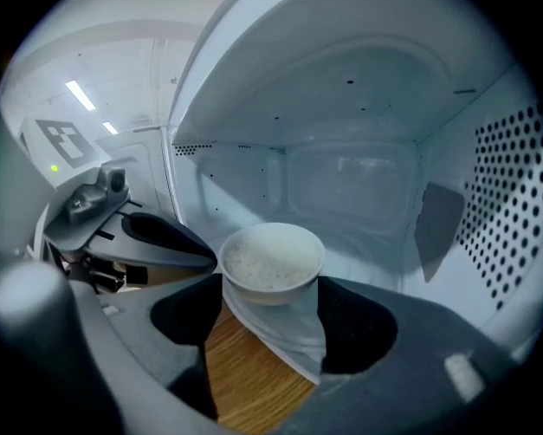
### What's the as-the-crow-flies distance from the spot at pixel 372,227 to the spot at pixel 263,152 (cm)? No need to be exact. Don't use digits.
twenty-nine centimetres

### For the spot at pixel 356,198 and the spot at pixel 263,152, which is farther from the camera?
the spot at pixel 263,152

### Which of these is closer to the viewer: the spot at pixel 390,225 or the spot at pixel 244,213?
the spot at pixel 390,225

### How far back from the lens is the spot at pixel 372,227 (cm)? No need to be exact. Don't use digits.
twenty-three centimetres

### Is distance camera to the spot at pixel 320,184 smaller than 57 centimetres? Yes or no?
yes

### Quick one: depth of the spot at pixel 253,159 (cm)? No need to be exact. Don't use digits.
twenty-seven centimetres

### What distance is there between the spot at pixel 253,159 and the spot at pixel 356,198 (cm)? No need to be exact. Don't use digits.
twenty-four centimetres

